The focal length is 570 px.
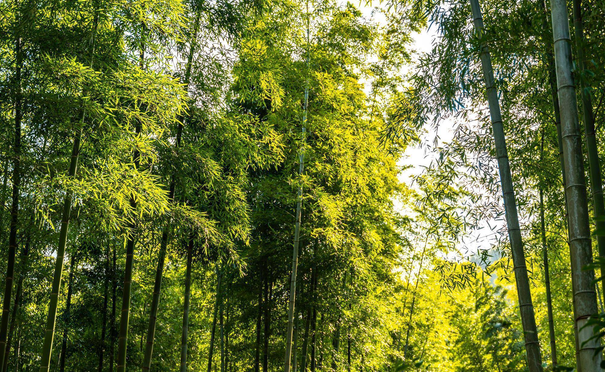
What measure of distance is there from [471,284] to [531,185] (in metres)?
1.42

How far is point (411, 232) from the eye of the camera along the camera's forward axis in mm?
10925

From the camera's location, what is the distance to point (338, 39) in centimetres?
744

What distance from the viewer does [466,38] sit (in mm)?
4516

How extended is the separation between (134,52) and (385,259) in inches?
212

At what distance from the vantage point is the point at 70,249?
7.20 metres

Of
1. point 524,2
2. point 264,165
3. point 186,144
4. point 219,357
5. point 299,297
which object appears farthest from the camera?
point 219,357

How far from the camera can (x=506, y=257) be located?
5.47 metres

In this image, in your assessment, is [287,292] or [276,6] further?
[287,292]

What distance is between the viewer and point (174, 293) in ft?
44.4

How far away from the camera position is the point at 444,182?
477 cm

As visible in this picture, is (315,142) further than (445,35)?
Yes

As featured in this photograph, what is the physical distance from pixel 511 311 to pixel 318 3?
12946 mm

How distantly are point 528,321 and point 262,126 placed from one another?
367cm

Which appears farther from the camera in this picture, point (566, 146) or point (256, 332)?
point (256, 332)

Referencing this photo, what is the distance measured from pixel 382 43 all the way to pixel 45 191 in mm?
4998

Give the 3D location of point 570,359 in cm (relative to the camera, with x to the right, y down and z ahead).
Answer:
(555, 359, 1171)

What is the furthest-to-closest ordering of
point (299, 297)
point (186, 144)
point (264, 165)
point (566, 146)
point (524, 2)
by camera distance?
point (299, 297)
point (264, 165)
point (186, 144)
point (524, 2)
point (566, 146)

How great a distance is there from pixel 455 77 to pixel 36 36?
326 centimetres

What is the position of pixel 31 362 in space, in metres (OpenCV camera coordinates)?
(-5.50, 3.58, 11.52)

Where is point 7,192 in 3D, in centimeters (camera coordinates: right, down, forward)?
(-293, 6, 564)

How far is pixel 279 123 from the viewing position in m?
7.19

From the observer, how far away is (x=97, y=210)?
4496 mm
